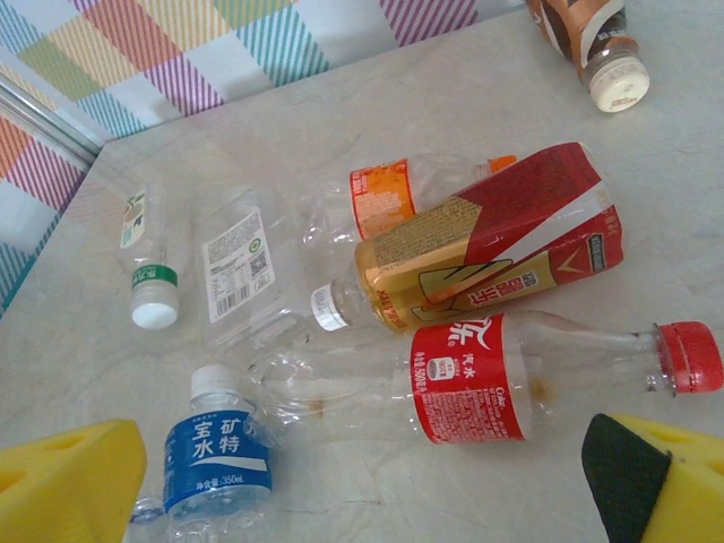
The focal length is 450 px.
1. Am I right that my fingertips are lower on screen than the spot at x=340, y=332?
Yes
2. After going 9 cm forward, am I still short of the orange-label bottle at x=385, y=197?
Yes
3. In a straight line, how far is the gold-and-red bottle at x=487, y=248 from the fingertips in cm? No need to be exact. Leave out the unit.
16
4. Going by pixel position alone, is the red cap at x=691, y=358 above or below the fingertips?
Above
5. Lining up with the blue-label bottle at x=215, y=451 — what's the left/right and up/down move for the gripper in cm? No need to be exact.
left by 8 / down by 13
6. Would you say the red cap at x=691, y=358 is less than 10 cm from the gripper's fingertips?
No
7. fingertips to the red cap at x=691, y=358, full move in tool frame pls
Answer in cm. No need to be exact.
right by 14 / down by 4 / forward by 8
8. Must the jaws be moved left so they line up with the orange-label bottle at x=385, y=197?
No
